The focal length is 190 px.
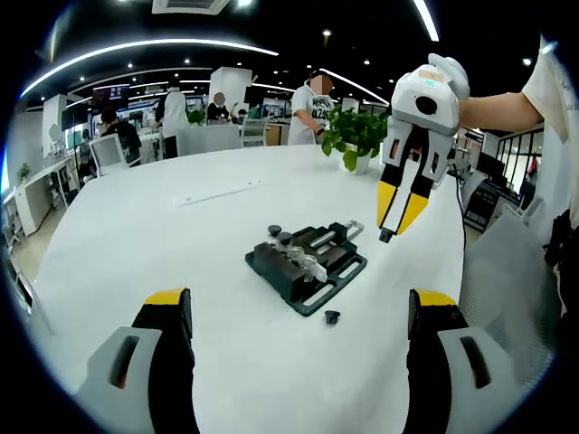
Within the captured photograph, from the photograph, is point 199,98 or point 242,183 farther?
point 199,98

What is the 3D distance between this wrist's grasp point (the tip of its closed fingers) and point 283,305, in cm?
11.8

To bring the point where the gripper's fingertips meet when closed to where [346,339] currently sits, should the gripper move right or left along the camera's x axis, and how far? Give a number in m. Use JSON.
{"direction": "right", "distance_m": 0.052}

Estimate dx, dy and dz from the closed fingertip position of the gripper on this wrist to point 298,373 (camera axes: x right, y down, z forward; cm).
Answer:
(-0.2, 10.3, 2.0)

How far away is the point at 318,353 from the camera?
0.521ft

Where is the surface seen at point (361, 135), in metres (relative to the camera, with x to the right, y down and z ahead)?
(0.260, -0.301, 0.699)

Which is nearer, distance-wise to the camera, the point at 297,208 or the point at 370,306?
the point at 370,306

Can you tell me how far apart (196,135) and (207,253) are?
1157mm

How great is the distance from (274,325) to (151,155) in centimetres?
294.4

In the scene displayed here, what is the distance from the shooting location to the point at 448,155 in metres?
0.15

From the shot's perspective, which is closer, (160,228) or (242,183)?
(160,228)

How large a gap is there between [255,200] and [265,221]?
107 millimetres

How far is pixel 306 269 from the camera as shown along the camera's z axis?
0.22 metres

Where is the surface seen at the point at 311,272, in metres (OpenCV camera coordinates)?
(0.018, 0.075, 0.220)

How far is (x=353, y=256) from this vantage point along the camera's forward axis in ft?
0.98

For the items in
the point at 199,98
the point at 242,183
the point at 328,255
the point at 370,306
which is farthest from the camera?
the point at 199,98

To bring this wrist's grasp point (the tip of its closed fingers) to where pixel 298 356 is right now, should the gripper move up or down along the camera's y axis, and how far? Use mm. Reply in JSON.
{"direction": "down", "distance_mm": 93}

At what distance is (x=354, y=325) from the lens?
7.51 inches

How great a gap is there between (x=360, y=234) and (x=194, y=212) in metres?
0.37

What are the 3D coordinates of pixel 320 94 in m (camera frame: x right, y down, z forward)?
(0.224, -1.087, 1.560)

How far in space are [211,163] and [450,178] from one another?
67.48 inches

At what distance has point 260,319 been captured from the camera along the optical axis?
0.19 meters

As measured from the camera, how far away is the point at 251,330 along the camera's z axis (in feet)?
0.58

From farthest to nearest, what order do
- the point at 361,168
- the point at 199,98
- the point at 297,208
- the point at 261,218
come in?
1. the point at 199,98
2. the point at 361,168
3. the point at 297,208
4. the point at 261,218

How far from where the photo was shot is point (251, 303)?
0.695 feet

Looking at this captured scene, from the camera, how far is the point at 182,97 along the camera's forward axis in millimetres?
1724

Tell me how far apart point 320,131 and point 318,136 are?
0.201ft
